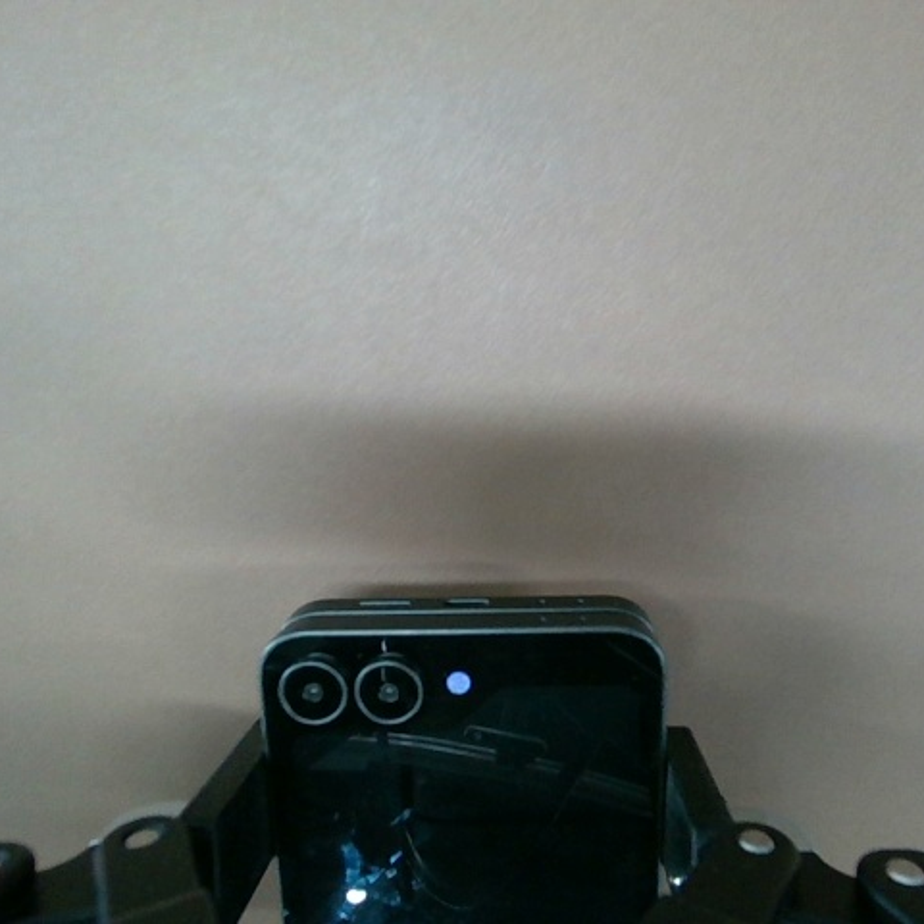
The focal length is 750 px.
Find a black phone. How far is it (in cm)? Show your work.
Location: (464, 745)
Edges: (268, 760), (663, 760)
Size in the image = 663 - 268 = 395 px
Actual size ~ 7.0 cm
Distance = focal length * actual size / size in the image = 750 * 7.0 / 395 = 13.3 cm
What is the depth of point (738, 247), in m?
0.158
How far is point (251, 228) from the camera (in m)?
0.156
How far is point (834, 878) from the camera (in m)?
0.108
